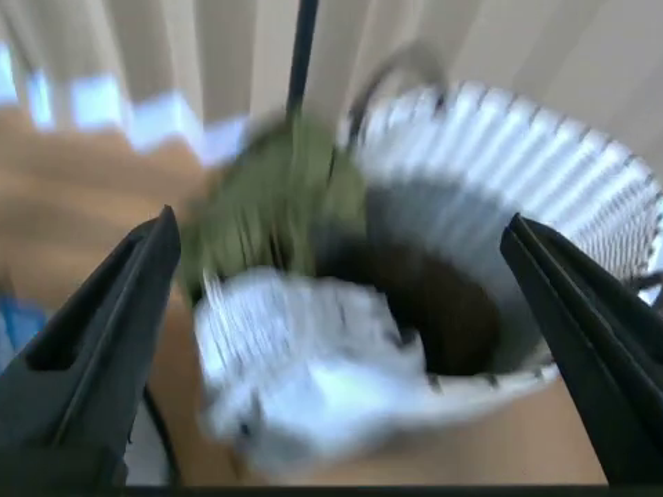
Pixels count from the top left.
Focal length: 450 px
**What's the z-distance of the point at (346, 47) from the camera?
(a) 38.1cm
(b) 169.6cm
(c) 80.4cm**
(c)

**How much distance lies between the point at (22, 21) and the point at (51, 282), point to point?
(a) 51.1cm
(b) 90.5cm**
(a)

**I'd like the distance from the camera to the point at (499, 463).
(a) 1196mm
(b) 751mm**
(b)

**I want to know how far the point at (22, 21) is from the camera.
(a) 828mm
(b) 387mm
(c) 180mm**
(a)

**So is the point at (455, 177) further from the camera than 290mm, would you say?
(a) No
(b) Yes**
(b)

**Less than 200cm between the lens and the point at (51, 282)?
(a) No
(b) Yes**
(b)

